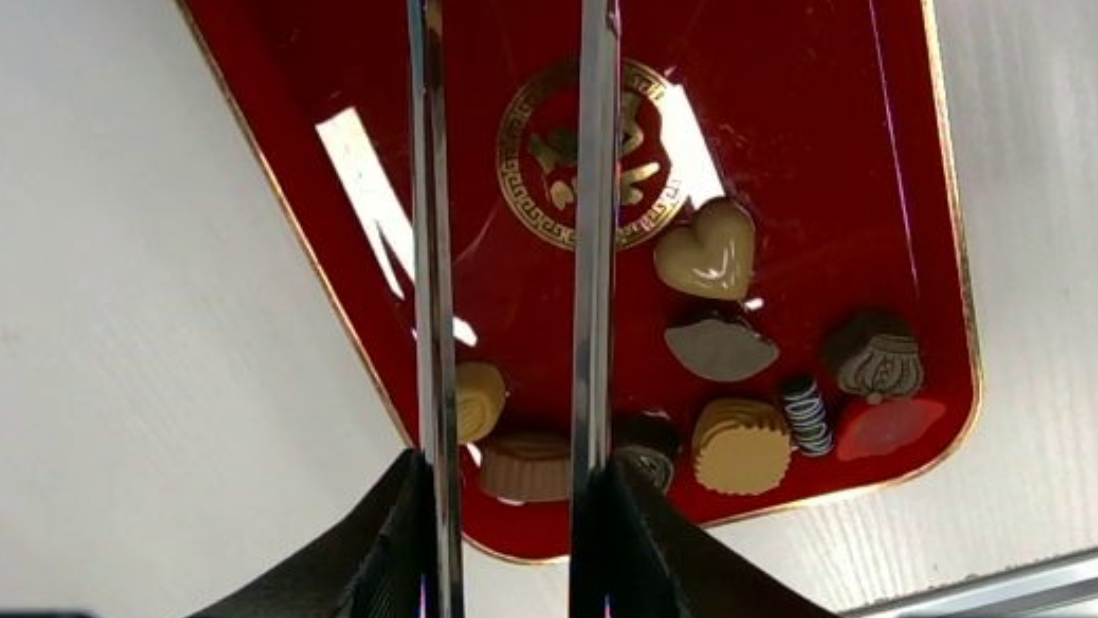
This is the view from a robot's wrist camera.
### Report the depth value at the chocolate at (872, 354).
0.238 m.

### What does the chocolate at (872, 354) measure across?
0.026 m.

